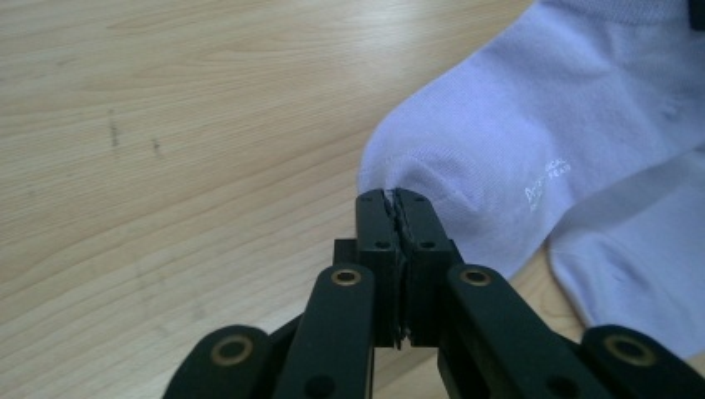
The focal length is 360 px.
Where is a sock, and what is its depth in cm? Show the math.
Pixel: (569, 108)
Endpoints: (487, 45), (590, 193)
Span in pixels = √((590 − 487)² + (193 − 45)²) = 180 px
Real span ≈ 8.4 cm
Depth = focal length × real span / span in pixels = 360 × 8.4 / 180 = 16.8 cm
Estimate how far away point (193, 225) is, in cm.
18.2
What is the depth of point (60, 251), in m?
0.171
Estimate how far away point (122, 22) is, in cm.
25.4
